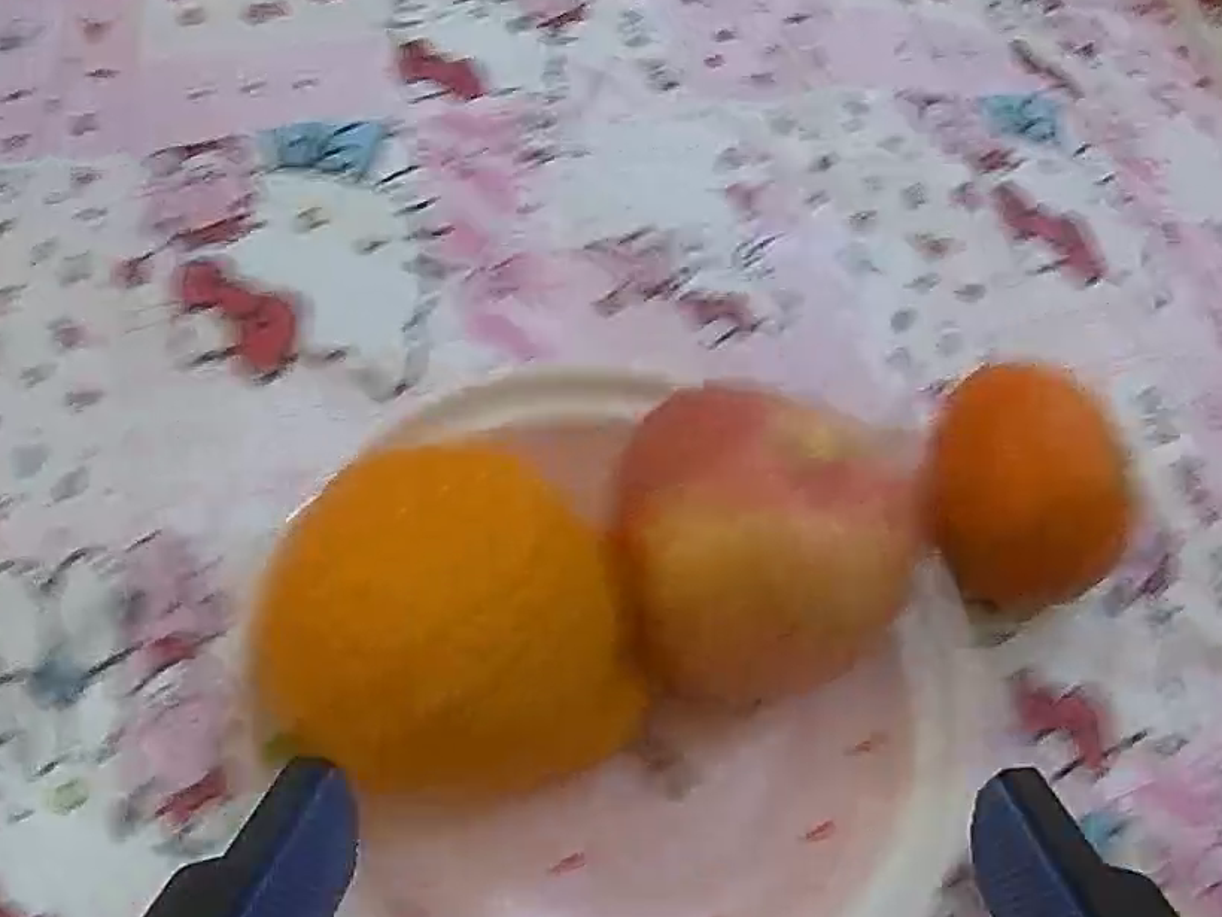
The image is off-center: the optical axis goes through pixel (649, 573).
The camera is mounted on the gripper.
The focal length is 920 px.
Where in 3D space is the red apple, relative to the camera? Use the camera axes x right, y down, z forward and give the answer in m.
0.024, -0.001, 0.205
